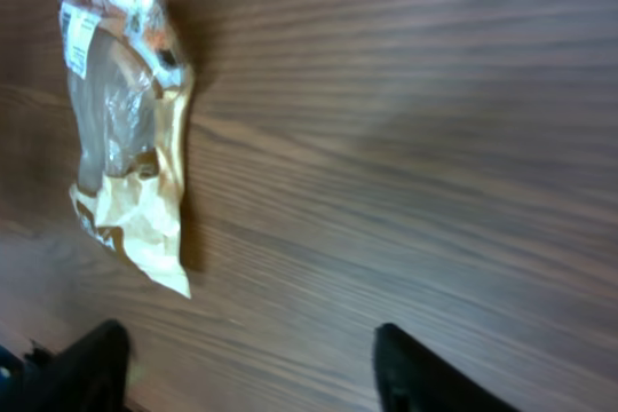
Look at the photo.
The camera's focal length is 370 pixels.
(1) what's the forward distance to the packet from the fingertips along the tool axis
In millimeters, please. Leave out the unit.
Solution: 157
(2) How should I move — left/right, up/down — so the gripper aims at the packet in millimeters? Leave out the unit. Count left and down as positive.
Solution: 77, -53
